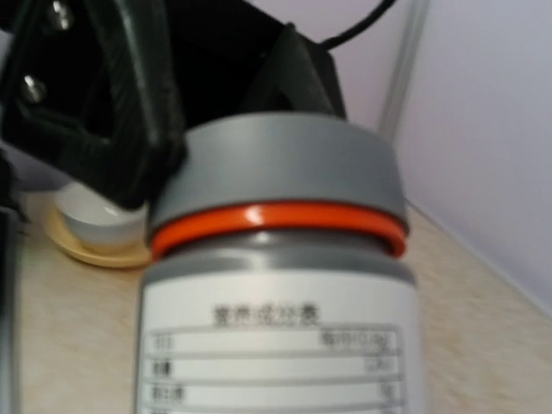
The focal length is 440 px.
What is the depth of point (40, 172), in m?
0.69
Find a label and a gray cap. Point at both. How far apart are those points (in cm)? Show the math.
Label: pixel (263, 341), depth ≈ 5.4 cm
Gray cap: pixel (267, 157), depth ≈ 6.4 cm
Difference across the image ≈ 2.4 cm
Depth difference = 6.4 - 5.4 = 1.0 cm
Distance = sqrt(difference across the image^2 + depth difference^2) = sqrt(2.4^2 + 1.0^2) = 2.6 cm
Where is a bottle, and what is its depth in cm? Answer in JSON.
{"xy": [279, 306], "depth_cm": 5.6}
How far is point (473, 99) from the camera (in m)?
0.76
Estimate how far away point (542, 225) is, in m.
0.65
